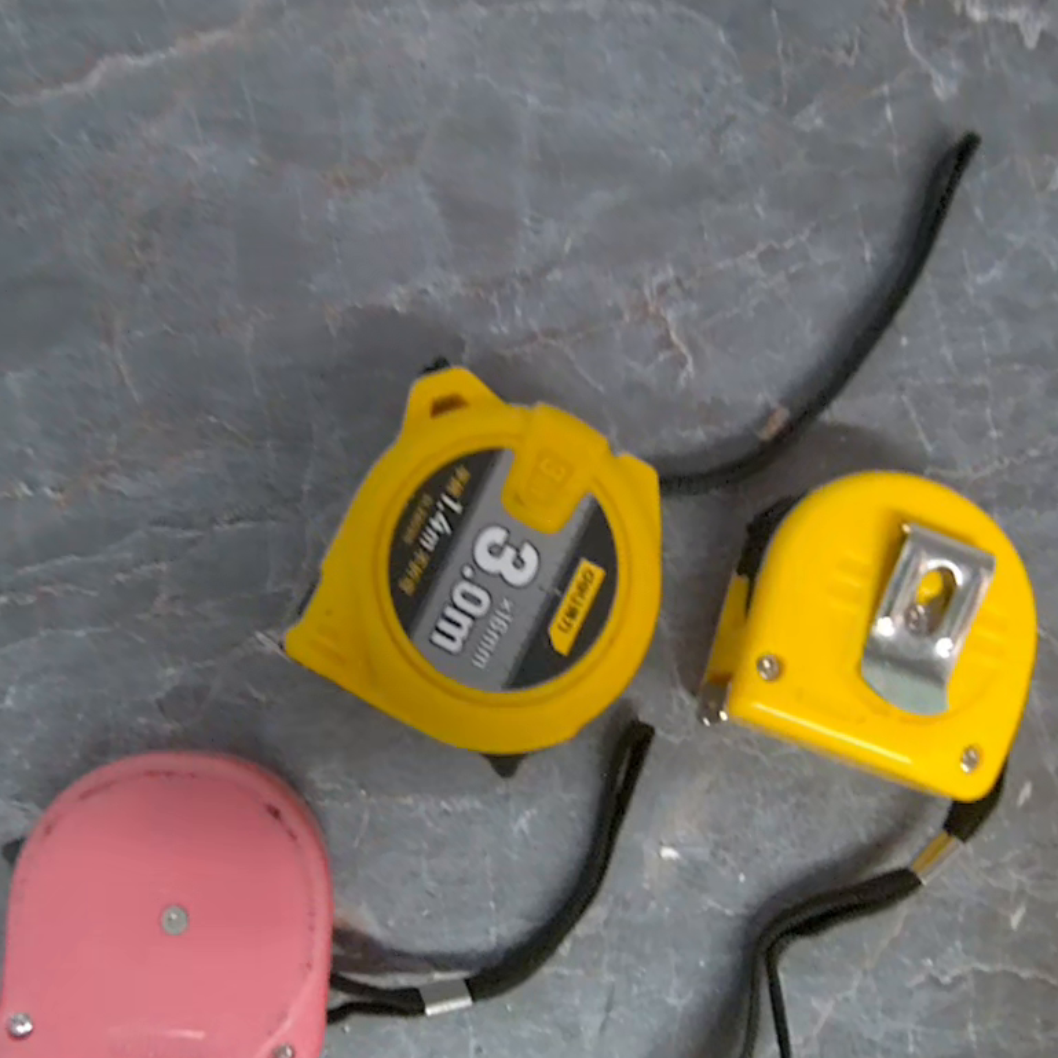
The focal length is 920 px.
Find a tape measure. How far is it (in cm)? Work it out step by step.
Location: (480, 611)
Edges: (420, 731), (579, 420)
Size in pixels = sqrt((579 - 420)^2 + (731 - 420)^2) = 349 px
True size ≈ 5.9 cm
Depth = focal length * true size / size in pixels = 920 * 5.9 / 349 = 15.6 cm
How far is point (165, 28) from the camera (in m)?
0.196
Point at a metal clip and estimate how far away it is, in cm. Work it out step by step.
Location: (940, 577)
Edges: (896, 706), (952, 539)
Size in pixels = sqrt((952 - 896)^2 + (706 - 539)^2) = 176 px
True size ≈ 3.2 cm
Depth = focal length * true size / size in pixels = 920 * 3.2 / 176 = 16.7 cm
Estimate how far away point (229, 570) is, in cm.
19.0
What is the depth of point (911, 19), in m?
0.209
